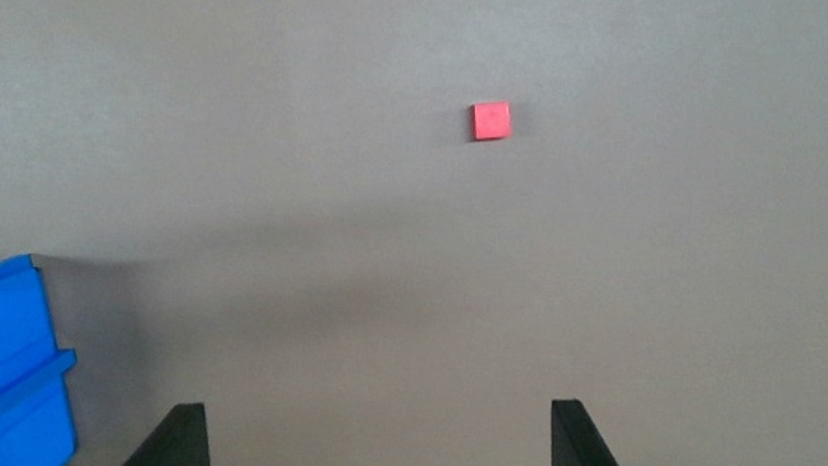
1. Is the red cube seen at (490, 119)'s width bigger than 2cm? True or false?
True
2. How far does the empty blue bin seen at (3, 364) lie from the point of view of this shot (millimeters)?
The camera is 576mm from the empty blue bin seen at (3, 364).
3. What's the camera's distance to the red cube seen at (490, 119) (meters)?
0.59m, roughly.
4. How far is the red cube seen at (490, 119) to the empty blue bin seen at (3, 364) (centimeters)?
It's about 55cm.
